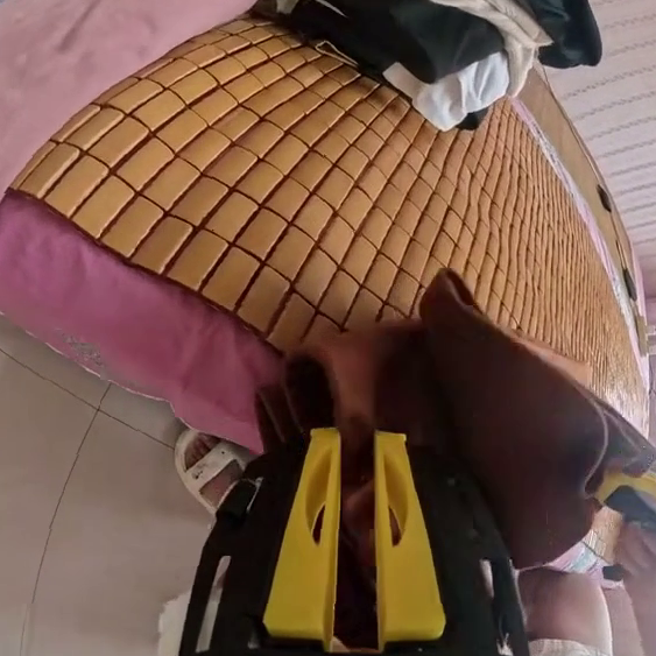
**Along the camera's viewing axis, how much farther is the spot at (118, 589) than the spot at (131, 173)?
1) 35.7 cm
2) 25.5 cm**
2) 25.5 cm

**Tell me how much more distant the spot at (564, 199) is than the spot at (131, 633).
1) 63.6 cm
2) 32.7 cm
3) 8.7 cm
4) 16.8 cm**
2) 32.7 cm

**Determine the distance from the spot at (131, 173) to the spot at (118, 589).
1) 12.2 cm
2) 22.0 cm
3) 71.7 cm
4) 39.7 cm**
3) 71.7 cm

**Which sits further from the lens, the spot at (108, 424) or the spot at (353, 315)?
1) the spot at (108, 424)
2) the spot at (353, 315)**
1) the spot at (108, 424)

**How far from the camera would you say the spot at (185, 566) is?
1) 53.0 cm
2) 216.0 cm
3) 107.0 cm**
1) 53.0 cm

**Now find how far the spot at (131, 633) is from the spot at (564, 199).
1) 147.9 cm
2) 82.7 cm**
1) 147.9 cm

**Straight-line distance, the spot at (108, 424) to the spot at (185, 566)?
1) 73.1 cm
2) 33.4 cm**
2) 33.4 cm

